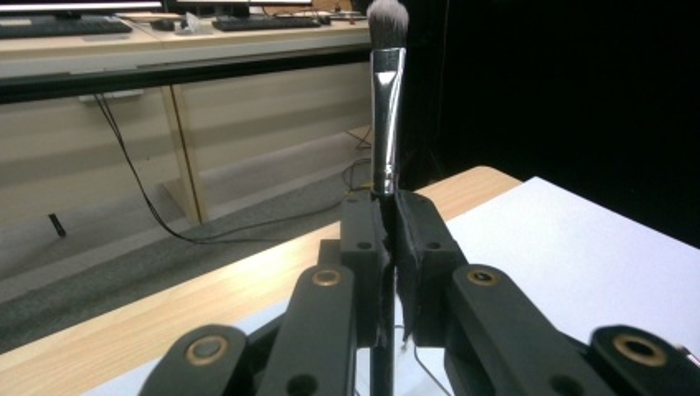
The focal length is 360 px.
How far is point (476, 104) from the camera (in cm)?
133.9
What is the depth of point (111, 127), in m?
1.151
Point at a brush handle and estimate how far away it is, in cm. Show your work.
Location: (387, 58)
Opposite edges: (388, 50), (388, 195)
Apparent size = 195 − 50 = 145 px
True size ≈ 3.9 cm
Depth = focal length × true size / apparent size = 360 × 3.9 / 145 = 9.7 cm
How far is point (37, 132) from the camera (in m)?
1.037
